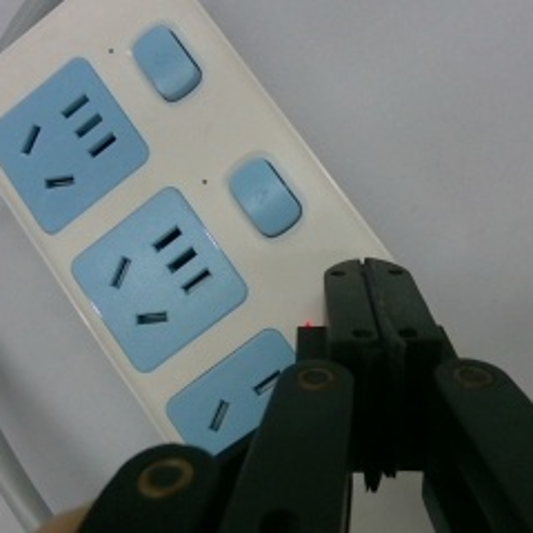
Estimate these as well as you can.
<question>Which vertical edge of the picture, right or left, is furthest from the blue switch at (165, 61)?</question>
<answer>Right.</answer>
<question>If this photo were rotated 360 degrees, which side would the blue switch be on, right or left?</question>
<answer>Left.</answer>
